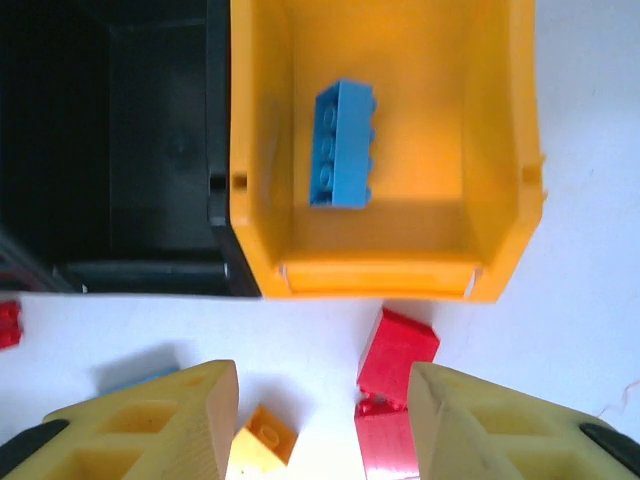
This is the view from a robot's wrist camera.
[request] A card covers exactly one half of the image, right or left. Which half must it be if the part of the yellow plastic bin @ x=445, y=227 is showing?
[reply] Left
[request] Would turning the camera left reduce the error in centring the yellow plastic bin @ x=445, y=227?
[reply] No
